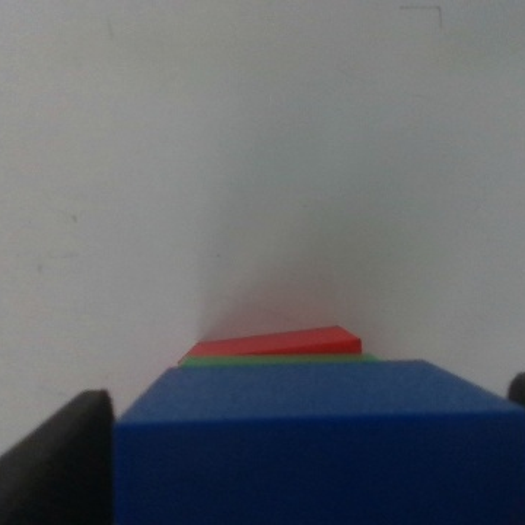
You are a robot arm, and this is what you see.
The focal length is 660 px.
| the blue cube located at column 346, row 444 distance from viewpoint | 3.9 inches |
